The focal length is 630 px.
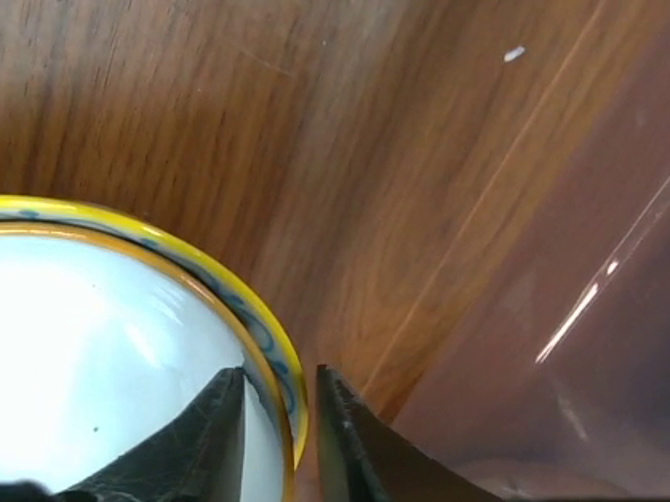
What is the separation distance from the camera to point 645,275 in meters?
0.221

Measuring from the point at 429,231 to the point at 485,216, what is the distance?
0.018 meters

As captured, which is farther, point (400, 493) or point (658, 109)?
point (658, 109)

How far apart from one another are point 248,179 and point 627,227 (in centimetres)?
12.3

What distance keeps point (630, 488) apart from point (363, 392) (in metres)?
0.144

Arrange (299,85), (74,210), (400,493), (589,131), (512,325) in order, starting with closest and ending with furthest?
(400,493)
(74,210)
(299,85)
(589,131)
(512,325)

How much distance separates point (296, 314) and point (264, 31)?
0.086 meters

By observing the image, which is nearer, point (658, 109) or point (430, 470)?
point (430, 470)

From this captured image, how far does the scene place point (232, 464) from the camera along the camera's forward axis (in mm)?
98

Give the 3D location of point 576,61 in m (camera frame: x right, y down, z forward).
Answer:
(0.065, -0.051, 0.179)

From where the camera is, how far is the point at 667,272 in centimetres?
22.2

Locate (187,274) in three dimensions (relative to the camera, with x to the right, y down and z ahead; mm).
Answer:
(-31, 5, 129)

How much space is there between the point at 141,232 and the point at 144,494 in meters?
0.065

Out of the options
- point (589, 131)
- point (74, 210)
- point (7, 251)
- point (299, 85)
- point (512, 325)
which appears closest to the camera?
point (74, 210)

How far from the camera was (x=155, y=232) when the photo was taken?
0.409 feet

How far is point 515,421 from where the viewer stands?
0.246m

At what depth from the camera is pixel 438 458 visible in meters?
0.248

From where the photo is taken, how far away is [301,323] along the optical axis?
204 millimetres

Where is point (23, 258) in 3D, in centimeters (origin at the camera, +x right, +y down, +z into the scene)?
(-7.6, 0.2, 14.8)

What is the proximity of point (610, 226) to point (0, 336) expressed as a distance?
0.185m

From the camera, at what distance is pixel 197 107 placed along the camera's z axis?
164 millimetres

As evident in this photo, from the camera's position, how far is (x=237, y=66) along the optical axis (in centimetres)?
16.1

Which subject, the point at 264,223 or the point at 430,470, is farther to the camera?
the point at 264,223
